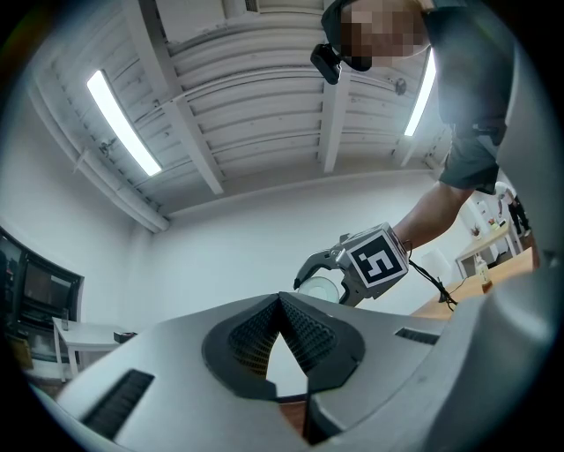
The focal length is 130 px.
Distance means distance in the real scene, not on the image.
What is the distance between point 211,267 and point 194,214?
92.4 cm

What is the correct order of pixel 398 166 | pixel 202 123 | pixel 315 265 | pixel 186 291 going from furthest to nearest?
pixel 398 166 > pixel 186 291 > pixel 202 123 > pixel 315 265

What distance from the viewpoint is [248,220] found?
5.463 ft

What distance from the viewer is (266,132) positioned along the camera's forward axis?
134.8 centimetres

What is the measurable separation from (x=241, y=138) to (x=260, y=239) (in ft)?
3.95

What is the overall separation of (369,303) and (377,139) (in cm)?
223.4

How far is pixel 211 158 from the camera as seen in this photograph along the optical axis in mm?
1374

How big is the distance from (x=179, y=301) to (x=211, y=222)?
110.1cm

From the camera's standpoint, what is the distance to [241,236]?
5.144ft

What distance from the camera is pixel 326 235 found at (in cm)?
144.5

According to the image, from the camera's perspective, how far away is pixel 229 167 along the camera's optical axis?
1615 mm

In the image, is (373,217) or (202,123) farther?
(373,217)

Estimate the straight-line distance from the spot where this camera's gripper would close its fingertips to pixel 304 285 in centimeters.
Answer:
18.0

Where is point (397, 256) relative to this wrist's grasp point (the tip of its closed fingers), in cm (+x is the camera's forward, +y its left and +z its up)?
(2.9, -14.6, 0.9)

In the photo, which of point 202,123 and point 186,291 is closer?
point 202,123

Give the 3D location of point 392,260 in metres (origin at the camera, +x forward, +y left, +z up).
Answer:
(0.143, -0.151, -0.051)

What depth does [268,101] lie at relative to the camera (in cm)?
106.9

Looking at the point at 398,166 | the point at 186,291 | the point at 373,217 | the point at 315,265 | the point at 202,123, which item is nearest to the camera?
the point at 315,265

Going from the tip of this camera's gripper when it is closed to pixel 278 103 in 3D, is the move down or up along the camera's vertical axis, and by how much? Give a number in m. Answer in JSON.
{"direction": "up", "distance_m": 1.288}

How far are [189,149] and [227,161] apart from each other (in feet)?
1.78

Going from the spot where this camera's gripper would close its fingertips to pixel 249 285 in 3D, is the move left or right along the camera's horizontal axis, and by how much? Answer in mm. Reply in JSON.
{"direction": "left", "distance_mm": 319}

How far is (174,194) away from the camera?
5.612 feet

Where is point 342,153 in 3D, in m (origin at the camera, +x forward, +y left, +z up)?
(1.747, -0.934, 1.046)

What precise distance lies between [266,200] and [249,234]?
1.708ft

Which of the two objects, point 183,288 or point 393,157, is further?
point 393,157

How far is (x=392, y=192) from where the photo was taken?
1610 millimetres

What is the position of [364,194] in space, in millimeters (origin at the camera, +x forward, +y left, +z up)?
(1651, -1179, 395)
